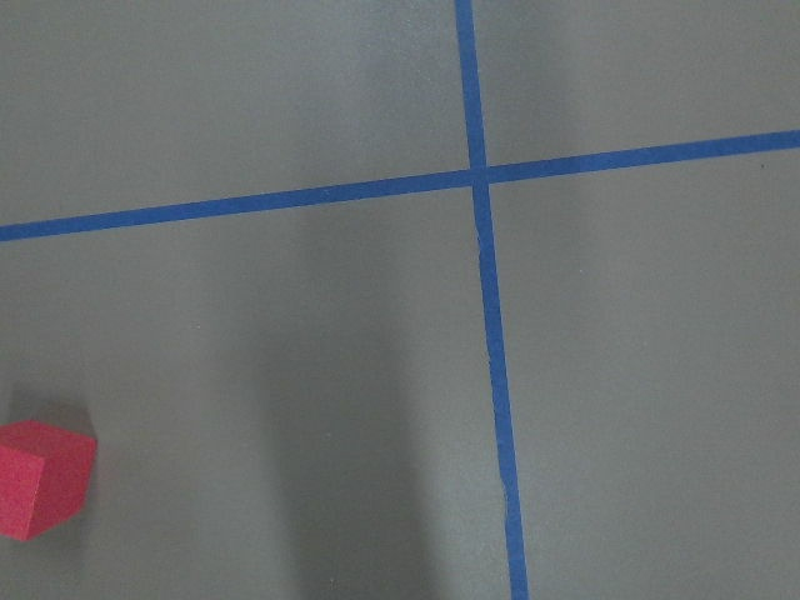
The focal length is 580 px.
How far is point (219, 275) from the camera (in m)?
0.36
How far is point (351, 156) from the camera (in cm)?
35.6
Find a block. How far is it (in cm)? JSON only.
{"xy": [45, 459], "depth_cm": 32.4}
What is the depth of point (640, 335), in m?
0.34
